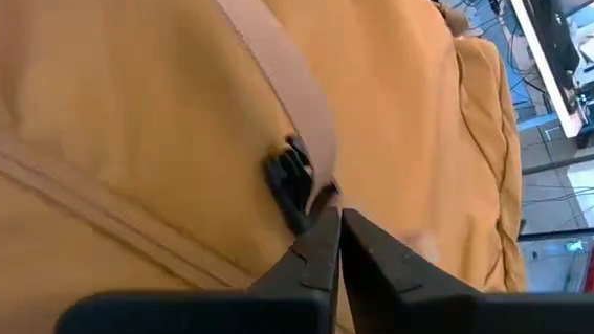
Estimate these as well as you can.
The distance from the camera to the spot at pixel x=349, y=231 exceeds that to the spot at pixel x=585, y=306 by 5.4 centimeters.
The camera depth at the spot at pixel x=380, y=273 is 6.5 centimeters.
The z-distance from the camera to the spot at pixel x=341, y=232 is 9.1 centimeters.
From the lens, the spot at pixel x=100, y=318 is about 3.4 centimeters away.
